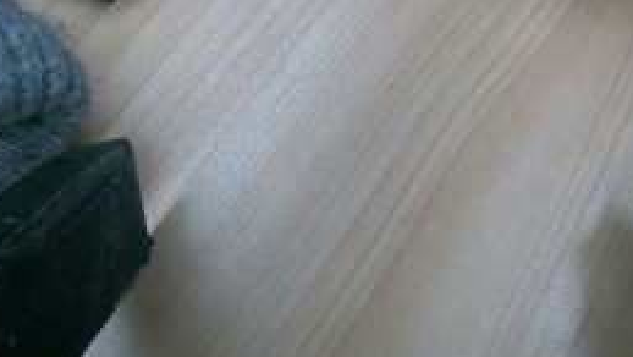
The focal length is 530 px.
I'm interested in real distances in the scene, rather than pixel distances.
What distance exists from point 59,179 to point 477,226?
68mm

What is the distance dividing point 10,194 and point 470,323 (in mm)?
72

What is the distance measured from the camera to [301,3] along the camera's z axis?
0.383 feet

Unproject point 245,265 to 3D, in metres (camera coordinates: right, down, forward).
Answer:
(-0.012, 0.015, 0.096)

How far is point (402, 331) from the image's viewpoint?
0.090m

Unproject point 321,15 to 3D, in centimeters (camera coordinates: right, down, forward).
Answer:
(0.1, -3.5, 11.5)

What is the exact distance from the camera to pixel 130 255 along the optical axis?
0.083 meters

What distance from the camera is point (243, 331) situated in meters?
0.092

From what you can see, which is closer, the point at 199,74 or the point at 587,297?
the point at 587,297

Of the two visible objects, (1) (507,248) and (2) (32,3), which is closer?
(1) (507,248)

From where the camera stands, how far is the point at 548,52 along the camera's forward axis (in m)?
0.108

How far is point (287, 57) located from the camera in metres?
0.112

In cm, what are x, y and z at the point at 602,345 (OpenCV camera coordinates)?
(4.9, 2.9, 8.7)

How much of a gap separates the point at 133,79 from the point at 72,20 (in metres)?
0.022

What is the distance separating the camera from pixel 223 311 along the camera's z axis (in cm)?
9.3

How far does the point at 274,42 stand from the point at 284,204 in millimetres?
36

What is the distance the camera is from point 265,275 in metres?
0.095

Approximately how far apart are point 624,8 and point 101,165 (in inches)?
4.35

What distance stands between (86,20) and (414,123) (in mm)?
74

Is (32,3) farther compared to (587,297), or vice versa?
(32,3)

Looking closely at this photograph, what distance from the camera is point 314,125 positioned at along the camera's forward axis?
105 mm
